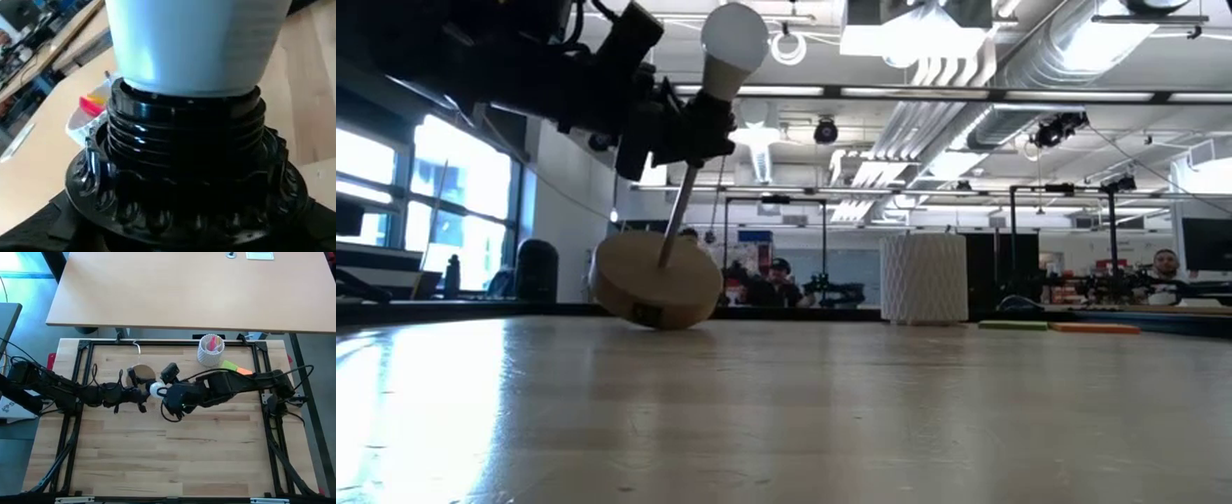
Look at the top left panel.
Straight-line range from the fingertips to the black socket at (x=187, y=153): 1.7 in.
